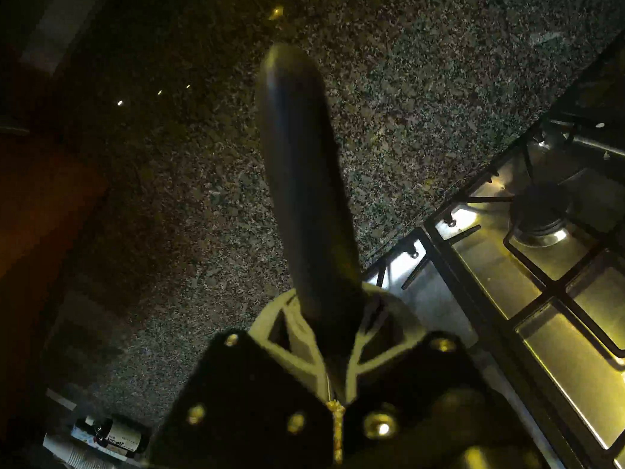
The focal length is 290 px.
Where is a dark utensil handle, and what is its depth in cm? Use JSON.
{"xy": [299, 149], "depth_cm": 7.7}
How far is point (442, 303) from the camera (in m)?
0.382
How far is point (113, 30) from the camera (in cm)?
35.9
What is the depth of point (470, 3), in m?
0.419
